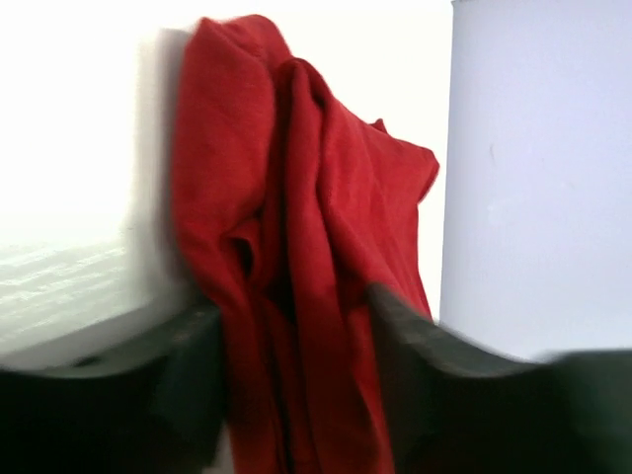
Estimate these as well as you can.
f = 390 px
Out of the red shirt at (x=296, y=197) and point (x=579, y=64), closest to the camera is the red shirt at (x=296, y=197).
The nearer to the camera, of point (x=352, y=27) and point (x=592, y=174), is point (x=352, y=27).
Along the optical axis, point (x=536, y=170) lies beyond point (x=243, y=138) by 55.4 centimetres.
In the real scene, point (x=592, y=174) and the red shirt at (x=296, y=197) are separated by 69.5 centimetres, point to point.
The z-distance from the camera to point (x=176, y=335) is 9.0 centimetres.
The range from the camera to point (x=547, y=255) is 68.8 centimetres.
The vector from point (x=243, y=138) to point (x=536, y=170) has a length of 69.1 centimetres.
